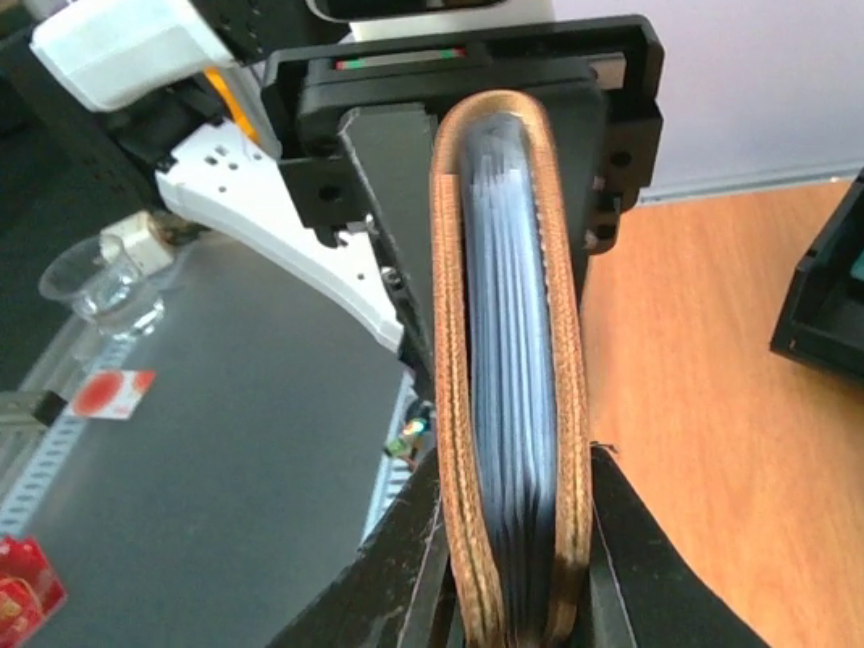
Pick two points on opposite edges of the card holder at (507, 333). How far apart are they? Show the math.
Actual size ≈ 1.7 cm
Edge pixels: (436, 372), (582, 364)
Size in the image = √((582 - 436)² + (372 - 364)²) = 146 px
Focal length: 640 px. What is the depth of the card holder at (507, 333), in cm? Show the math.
Distance = focal length · actual size / size in the image = 640 · 1.7 / 146 = 7.5 cm
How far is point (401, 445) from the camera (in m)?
0.50
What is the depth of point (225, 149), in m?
0.42
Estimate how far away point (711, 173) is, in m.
0.72
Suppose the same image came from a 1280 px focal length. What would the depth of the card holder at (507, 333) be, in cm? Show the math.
Distance = focal length · actual size / size in the image = 1280 · 1.7 / 146 = 14.9 cm
